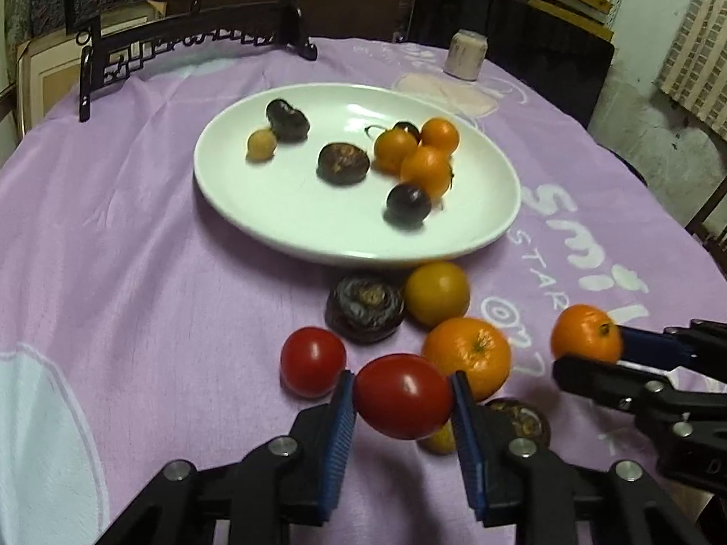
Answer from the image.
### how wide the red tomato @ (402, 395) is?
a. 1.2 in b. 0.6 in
a. 1.2 in

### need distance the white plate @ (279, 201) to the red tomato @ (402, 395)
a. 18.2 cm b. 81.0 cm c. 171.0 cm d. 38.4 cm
a. 18.2 cm

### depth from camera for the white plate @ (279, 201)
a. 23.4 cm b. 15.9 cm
a. 23.4 cm

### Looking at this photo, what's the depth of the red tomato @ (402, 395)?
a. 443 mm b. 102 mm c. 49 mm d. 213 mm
b. 102 mm

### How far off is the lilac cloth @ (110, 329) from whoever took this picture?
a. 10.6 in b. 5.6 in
b. 5.6 in

